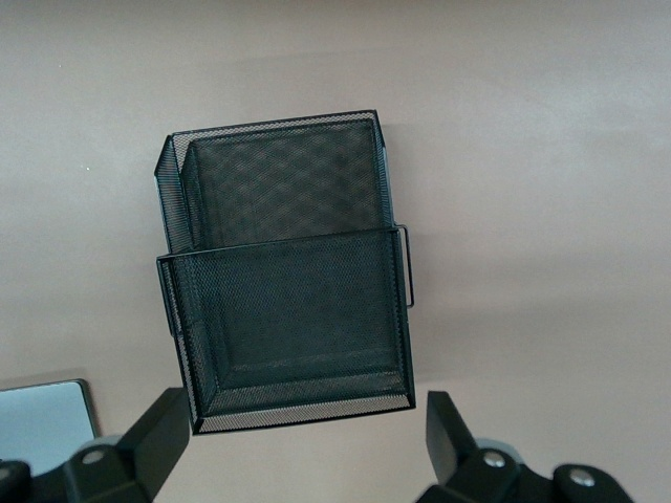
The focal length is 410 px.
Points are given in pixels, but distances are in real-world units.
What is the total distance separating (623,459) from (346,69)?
71.0 cm

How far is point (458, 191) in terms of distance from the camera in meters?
0.555

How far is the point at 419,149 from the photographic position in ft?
1.791

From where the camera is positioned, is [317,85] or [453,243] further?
[453,243]

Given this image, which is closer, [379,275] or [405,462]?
[379,275]

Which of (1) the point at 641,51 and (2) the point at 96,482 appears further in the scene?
(1) the point at 641,51

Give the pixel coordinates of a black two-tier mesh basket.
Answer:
(288,279)

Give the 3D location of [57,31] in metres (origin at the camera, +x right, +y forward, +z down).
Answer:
(-0.361, 0.516, -0.284)

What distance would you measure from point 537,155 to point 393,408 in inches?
15.10

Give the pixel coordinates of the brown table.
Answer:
(523, 157)

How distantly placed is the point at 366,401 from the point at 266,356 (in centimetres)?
18.2

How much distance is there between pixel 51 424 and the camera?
591 millimetres

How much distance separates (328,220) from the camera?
1.830 ft

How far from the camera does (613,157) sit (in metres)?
0.551

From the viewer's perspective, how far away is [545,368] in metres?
0.596

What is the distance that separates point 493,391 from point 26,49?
79.1 cm

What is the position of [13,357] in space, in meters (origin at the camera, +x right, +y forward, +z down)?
(-0.470, 0.581, 0.152)

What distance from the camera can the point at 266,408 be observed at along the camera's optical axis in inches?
18.15

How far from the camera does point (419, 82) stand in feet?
1.747
